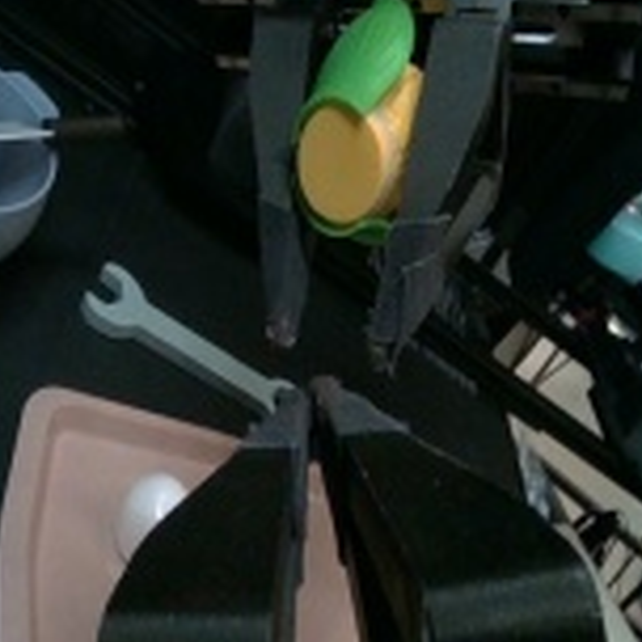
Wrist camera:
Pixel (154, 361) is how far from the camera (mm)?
roughly 427 mm

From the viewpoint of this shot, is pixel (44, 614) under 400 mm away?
yes

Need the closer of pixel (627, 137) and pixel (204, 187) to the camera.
pixel (204, 187)

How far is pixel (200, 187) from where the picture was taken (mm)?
roughly 546 mm

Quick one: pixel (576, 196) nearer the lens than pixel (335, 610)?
no

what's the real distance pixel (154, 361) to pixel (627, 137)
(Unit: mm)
roughly 665 mm

